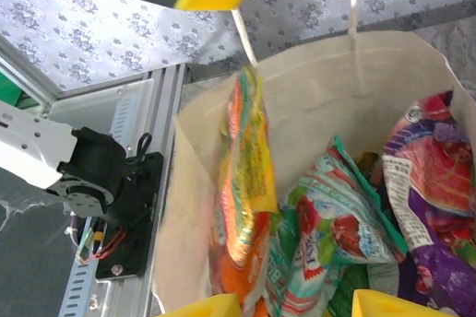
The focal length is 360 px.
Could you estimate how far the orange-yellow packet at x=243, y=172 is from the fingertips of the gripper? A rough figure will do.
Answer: 8 centimeters
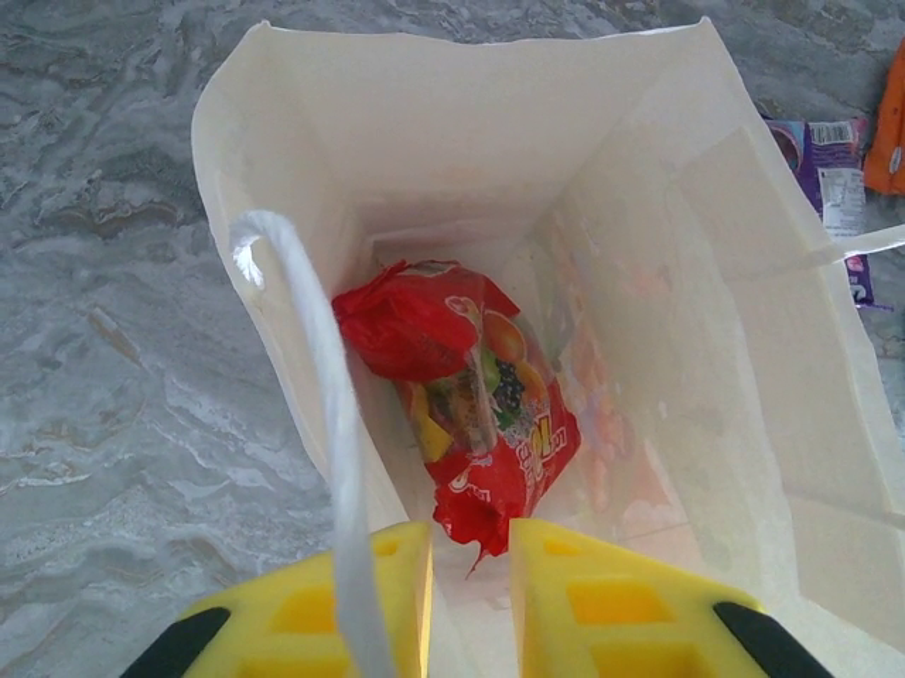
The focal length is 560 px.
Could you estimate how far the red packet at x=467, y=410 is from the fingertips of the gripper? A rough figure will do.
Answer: 19 centimeters
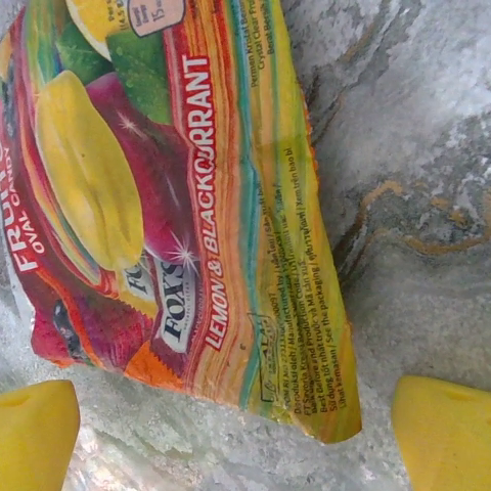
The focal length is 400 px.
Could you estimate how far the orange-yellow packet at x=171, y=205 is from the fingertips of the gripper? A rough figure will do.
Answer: 5 centimeters
